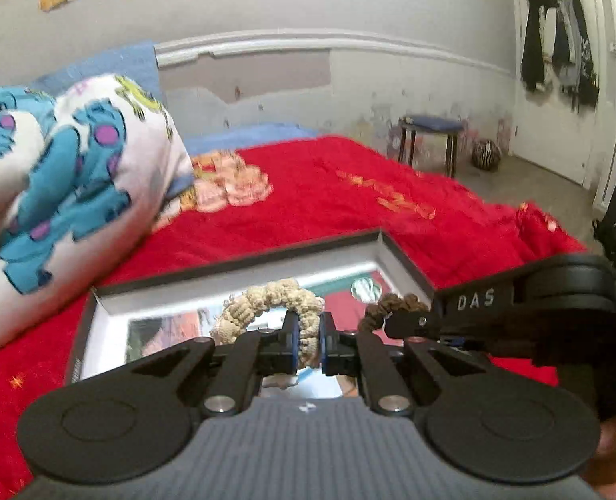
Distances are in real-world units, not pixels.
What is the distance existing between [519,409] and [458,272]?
0.27 m

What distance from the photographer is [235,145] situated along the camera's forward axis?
75.4 centimetres

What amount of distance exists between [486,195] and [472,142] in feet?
1.99

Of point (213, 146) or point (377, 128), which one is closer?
point (213, 146)

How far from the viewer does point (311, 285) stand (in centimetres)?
29.3

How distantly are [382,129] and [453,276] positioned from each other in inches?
52.26

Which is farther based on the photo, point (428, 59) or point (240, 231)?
point (428, 59)

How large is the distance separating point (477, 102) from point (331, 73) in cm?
130.6

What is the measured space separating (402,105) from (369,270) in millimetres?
1438

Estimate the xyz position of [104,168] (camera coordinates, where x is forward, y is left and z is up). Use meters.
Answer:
(0.285, 0.242, 0.096)

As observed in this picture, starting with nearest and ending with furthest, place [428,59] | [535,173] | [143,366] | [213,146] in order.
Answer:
[143,366] < [213,146] < [428,59] < [535,173]

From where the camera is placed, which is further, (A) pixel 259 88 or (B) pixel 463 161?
(B) pixel 463 161

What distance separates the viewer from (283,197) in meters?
0.46

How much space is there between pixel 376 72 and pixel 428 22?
0.54 meters

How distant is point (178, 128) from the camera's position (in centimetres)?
96.1

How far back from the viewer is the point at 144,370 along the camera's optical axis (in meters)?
0.07

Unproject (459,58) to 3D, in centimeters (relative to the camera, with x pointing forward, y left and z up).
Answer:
(144.8, -98.3, 123.6)

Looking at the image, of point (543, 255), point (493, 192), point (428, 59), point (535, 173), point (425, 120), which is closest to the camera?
point (543, 255)

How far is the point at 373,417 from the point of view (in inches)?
2.19

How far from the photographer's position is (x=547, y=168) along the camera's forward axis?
77.94 inches

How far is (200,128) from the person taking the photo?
1006 millimetres

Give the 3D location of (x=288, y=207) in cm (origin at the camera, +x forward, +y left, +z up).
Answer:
(43.2, 2.9, 6.2)

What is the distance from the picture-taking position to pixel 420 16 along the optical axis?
1175mm
